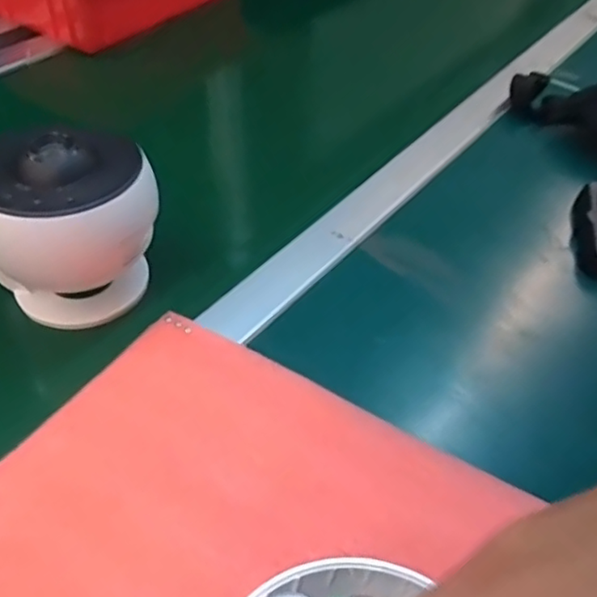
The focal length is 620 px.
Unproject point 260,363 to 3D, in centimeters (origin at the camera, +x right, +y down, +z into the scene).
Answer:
(-2.4, 4.1, 39.1)

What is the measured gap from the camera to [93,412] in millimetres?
359

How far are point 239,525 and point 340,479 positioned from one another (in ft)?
0.20

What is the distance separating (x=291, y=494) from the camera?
336 mm

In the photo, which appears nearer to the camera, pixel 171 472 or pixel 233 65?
pixel 171 472

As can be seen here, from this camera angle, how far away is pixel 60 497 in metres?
0.32

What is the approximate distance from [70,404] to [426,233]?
0.31m

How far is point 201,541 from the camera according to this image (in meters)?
0.31

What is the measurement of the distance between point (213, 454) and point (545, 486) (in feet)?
0.61

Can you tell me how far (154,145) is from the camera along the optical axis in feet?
3.36

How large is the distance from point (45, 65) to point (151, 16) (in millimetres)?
141

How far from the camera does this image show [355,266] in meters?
0.49

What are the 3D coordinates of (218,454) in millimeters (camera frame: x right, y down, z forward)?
(-45, 87, 346)

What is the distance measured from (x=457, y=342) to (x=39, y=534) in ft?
0.95

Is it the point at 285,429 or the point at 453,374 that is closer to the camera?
the point at 285,429

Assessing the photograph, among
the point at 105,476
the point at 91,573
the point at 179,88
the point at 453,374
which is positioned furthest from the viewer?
the point at 179,88

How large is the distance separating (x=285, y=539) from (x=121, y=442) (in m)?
0.10

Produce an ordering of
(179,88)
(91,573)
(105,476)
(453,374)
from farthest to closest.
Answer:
1. (179,88)
2. (453,374)
3. (105,476)
4. (91,573)

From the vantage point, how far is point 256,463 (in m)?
0.34

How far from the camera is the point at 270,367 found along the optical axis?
1.281 ft

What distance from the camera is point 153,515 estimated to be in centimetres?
31.9

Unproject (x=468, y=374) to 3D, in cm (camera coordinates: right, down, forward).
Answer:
(11.5, 5.2, 42.3)
